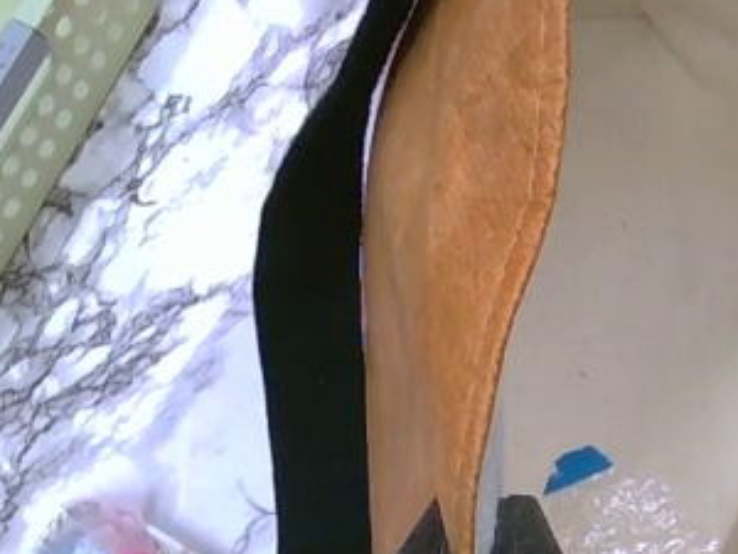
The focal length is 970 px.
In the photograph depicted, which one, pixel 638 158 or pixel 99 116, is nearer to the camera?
pixel 638 158

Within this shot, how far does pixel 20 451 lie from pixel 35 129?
13.8cm

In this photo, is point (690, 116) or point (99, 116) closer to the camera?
point (690, 116)

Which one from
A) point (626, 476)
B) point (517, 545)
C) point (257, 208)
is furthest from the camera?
point (257, 208)

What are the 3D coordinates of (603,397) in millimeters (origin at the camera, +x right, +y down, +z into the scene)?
(99, 51, 398)

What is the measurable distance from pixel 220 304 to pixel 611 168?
0.18 meters

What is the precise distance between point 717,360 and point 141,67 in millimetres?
291

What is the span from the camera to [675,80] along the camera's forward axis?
0.42 metres

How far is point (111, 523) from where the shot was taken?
1.359 feet

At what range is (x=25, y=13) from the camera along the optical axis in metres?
0.39

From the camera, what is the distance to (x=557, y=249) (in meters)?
0.42

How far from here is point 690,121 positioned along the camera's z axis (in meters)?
0.42

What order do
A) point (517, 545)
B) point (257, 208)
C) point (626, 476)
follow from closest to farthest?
1. point (517, 545)
2. point (626, 476)
3. point (257, 208)

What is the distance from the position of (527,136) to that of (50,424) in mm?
379

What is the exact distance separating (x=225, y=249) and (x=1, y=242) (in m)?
0.09

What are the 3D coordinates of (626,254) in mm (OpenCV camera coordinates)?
(111, -10, 411)

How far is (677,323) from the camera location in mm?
399

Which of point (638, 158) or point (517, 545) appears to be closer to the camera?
point (517, 545)

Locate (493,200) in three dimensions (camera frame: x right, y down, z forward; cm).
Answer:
(1.4, -0.9, 11.1)

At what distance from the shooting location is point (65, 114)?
44.8 cm

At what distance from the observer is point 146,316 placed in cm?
44.7

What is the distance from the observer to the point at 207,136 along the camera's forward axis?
46.1 centimetres

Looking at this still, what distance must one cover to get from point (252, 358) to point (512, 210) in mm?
336
